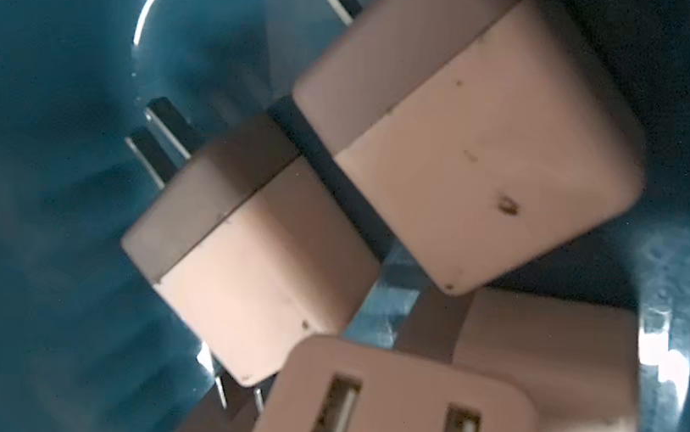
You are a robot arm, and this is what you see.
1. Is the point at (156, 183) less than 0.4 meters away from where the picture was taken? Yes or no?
yes
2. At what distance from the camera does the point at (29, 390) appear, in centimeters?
roughly 14 centimeters
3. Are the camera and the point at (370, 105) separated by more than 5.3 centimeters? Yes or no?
yes
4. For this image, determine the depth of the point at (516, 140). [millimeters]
roughly 82 millimeters
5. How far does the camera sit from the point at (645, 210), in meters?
roughly 0.10 meters
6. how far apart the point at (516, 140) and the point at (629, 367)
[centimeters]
roughly 5 centimeters
